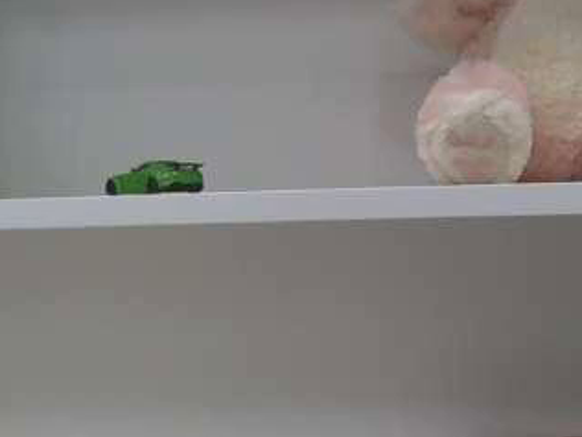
Input: Which of the two, point 448,168 or point 302,56, is further from the camera?
Output: Point 302,56, I'd say.
Input: What's the distance between point 347,377 and point 172,153? I need it in cm.
Output: It's about 25.9 centimetres.
Input: What's the depth to point 172,153? I need it in cm.
Output: The camera is 68.0 centimetres from point 172,153.
Input: Tell me the distance from the viewpoint to point 347,377. I need it in cm.
Output: The depth is 65.9 centimetres.
Input: Can you tell how far point 94,72 is from the camera? I need it in cm.
Output: Roughly 68.8 centimetres from the viewpoint.
